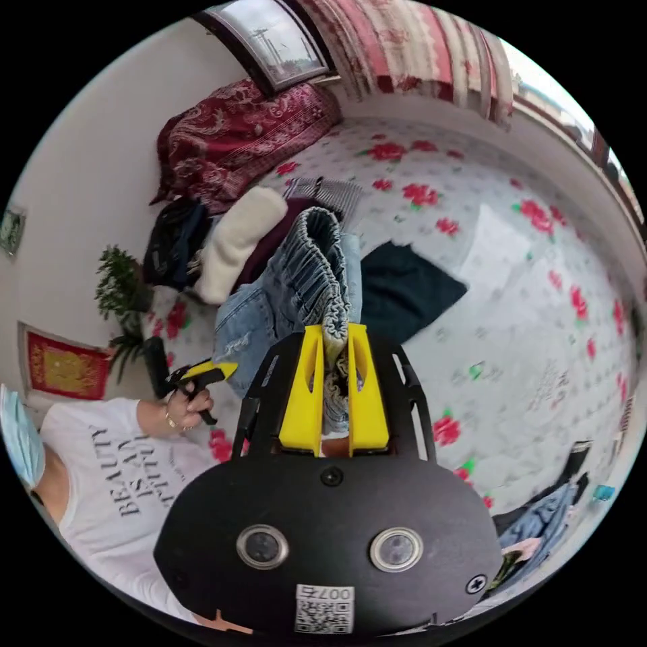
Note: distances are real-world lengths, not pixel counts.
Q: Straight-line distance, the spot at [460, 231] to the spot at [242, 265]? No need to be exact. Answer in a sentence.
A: distance from the spot at [460, 231] to the spot at [242, 265] is roughly 596 mm
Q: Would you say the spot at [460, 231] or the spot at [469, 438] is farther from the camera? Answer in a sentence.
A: Given the spot at [460, 231] and the spot at [469, 438], the farther one from the lens is the spot at [460, 231].
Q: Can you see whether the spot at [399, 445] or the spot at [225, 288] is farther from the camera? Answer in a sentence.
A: When the spot at [399, 445] and the spot at [225, 288] are compared by camera distance, the farther is the spot at [225, 288].
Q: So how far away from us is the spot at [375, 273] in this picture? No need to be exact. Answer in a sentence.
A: The range from the camera to the spot at [375, 273] is 431 mm.
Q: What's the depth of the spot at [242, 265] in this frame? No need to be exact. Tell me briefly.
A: The spot at [242, 265] is at a depth of 387 mm.
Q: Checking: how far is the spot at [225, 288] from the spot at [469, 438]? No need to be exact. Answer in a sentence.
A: The spot at [469, 438] lies at a distance from the spot at [225, 288] of about 646 mm.
